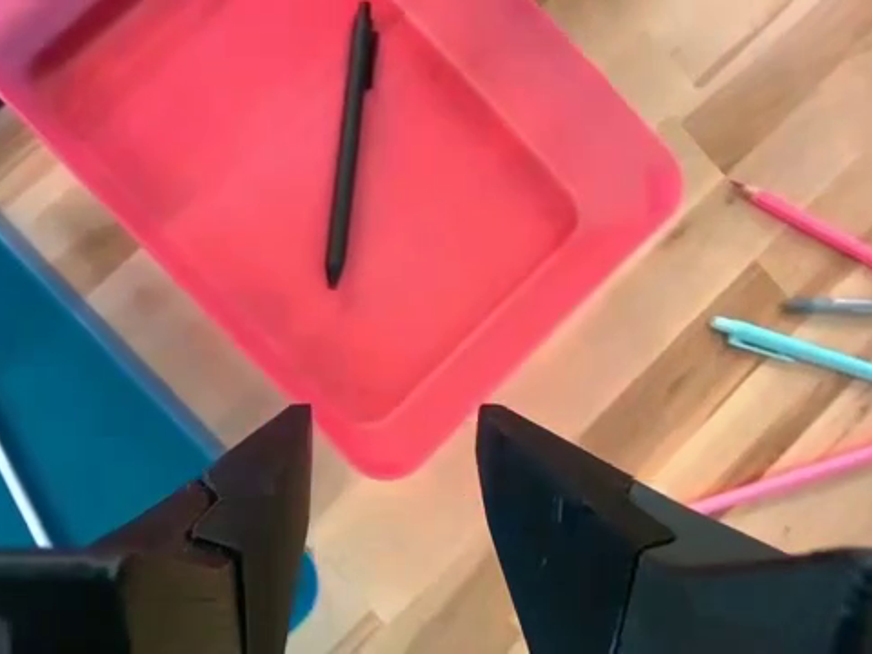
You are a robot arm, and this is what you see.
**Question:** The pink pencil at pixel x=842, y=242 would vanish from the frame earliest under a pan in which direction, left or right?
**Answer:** Left.

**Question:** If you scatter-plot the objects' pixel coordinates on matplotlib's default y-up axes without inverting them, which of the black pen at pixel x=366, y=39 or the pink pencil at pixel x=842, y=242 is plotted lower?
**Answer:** The black pen.

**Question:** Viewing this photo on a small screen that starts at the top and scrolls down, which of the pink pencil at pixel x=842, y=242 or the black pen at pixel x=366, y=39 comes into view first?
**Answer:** The black pen.

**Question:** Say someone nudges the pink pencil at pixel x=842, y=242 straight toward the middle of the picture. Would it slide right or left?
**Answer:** Left.

